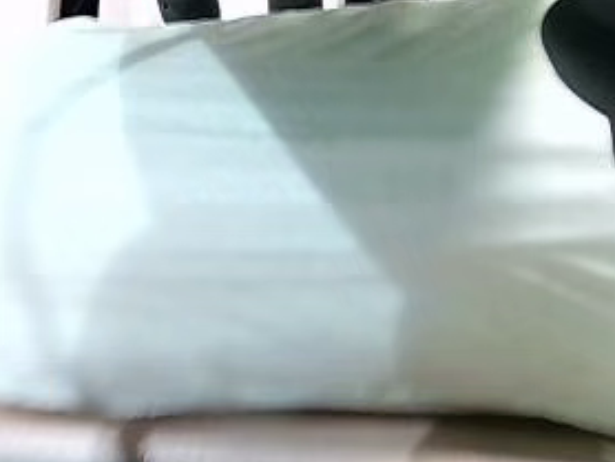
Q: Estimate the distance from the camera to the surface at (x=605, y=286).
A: 9.8 cm
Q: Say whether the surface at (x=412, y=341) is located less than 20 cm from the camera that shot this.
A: yes
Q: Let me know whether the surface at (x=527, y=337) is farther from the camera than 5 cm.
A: yes
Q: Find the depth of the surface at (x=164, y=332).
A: 12.0 cm
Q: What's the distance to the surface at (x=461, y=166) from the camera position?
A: 10.2 cm
